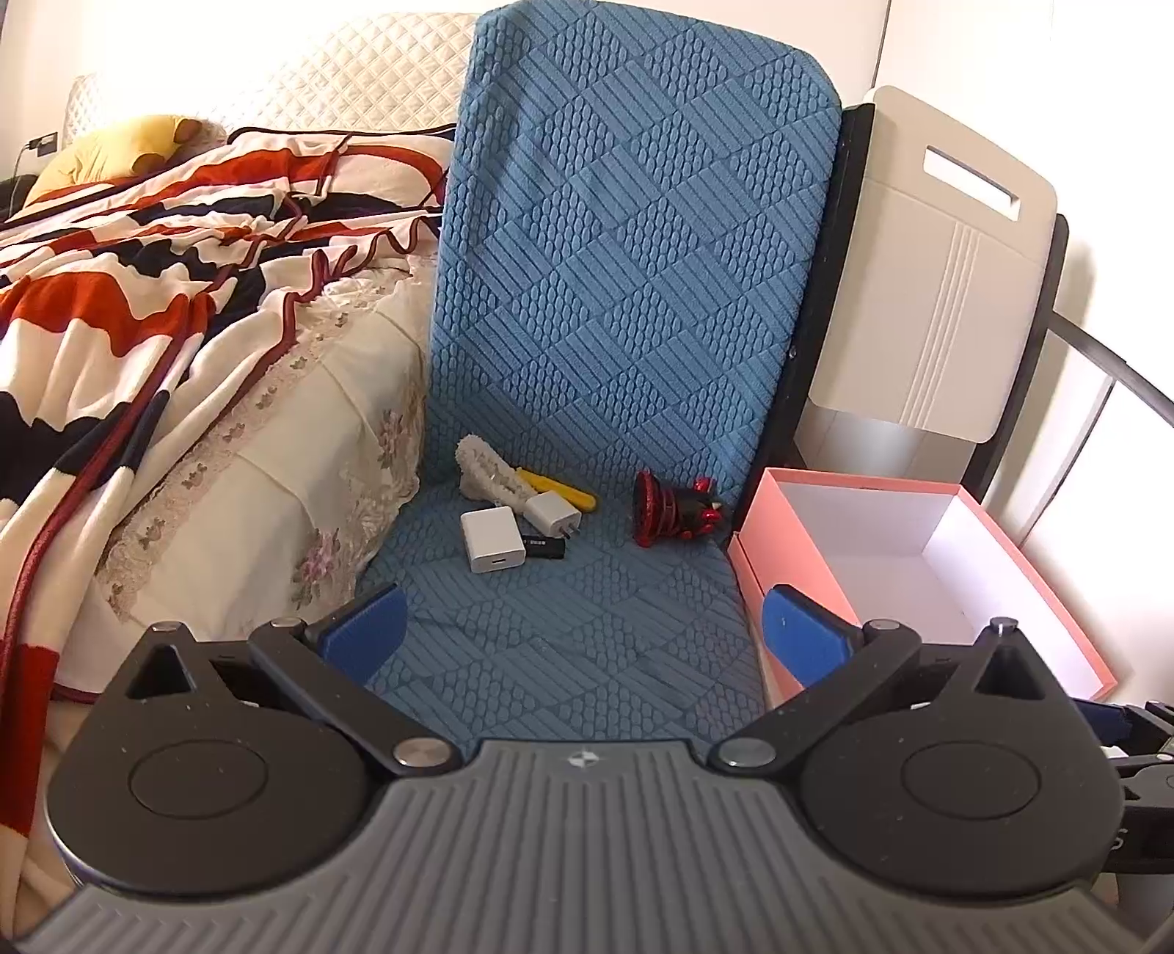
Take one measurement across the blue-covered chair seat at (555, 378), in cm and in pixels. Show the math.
Actual size ≈ 36.3 cm
Endpoints: (431, 362), (770, 407)
Size in pixels = √((770 - 431)² + (407 - 362)²) = 342 px
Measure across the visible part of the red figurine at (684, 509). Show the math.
Actual size ≈ 10.3 cm
Endpoints: (633, 508), (724, 510)
Size in pixels = √((724 - 633)² + (510 - 508)²) = 91 px
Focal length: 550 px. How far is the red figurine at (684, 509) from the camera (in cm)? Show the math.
Depth = focal length · actual size / size in pixels = 550 · 10.3 / 91 = 62.3 cm
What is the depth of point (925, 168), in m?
0.406
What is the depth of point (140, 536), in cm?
23.5
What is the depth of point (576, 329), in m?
0.540
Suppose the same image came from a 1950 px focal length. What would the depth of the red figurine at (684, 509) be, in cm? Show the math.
Depth = focal length · actual size / size in pixels = 1950 · 10.3 / 91 = 220.7 cm
